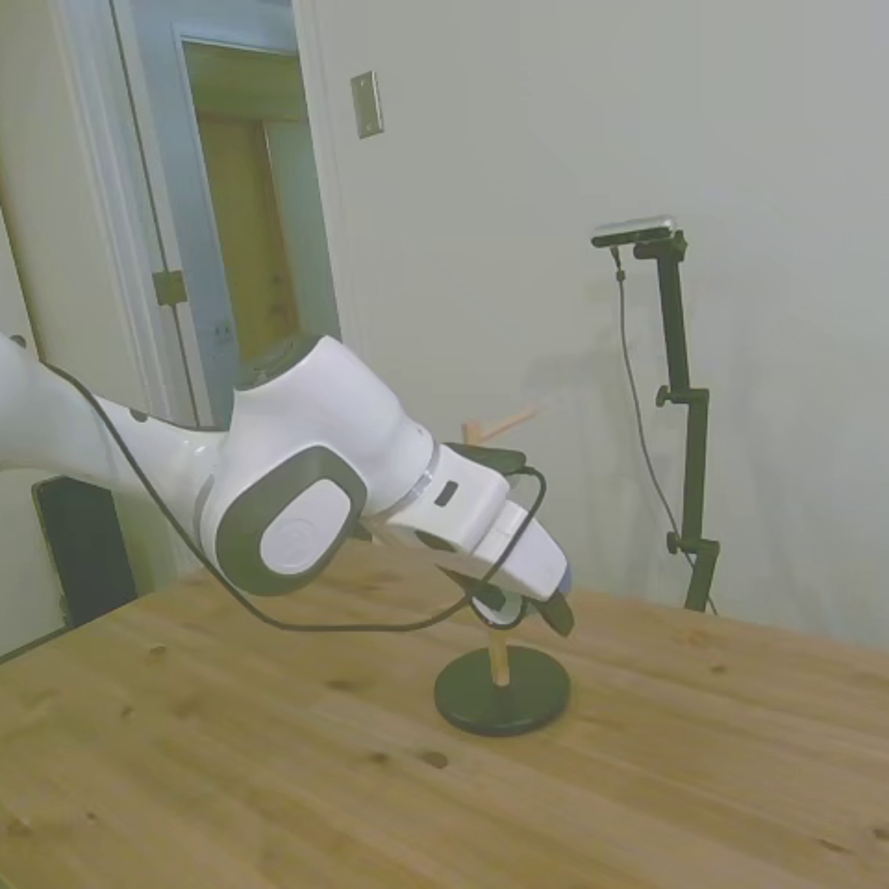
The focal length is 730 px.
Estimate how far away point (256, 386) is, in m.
0.479
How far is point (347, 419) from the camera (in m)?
0.493
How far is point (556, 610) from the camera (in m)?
0.612
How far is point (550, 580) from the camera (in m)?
0.536
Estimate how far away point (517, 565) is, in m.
0.520
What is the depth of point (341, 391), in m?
0.490
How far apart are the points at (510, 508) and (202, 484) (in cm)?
22.0
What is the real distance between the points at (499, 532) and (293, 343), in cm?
19.5
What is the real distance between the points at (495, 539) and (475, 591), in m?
0.180
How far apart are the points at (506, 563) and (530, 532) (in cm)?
3.0
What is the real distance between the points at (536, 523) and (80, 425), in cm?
32.9
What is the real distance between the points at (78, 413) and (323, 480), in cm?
17.9
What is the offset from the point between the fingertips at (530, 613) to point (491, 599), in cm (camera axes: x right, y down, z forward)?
-3.3, -0.8, 2.5
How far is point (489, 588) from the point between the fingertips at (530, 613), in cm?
4.6
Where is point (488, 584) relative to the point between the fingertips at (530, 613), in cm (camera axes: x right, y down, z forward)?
-3.7, -2.3, 2.1
